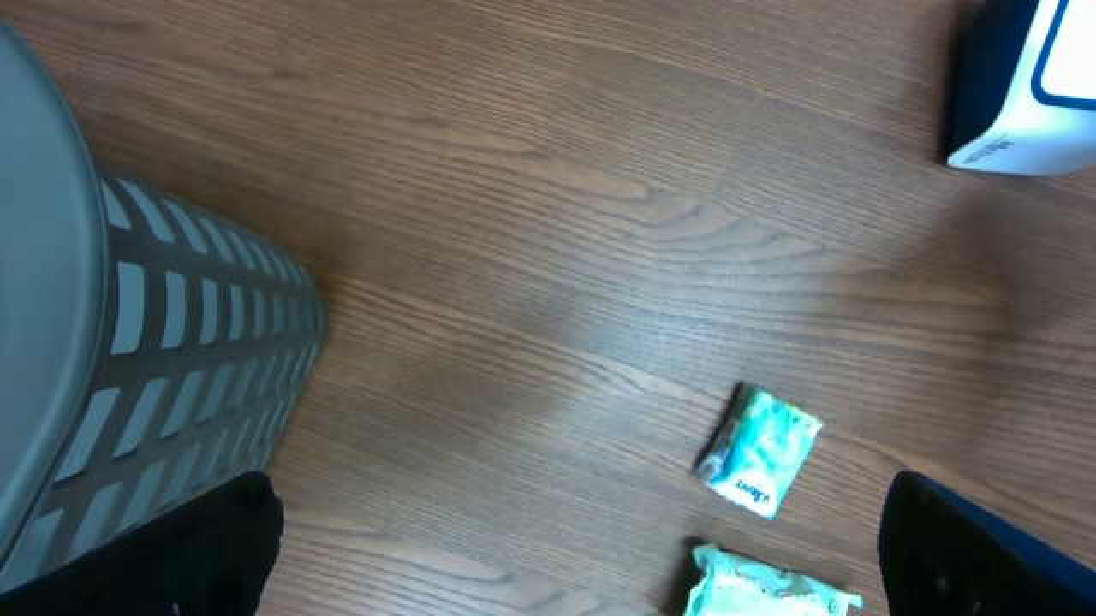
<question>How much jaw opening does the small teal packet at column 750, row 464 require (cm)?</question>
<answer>5.3 centimeters</answer>
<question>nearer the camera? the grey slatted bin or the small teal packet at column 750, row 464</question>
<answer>the grey slatted bin</answer>
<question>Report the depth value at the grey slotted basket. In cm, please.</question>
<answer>20.8 centimeters</answer>
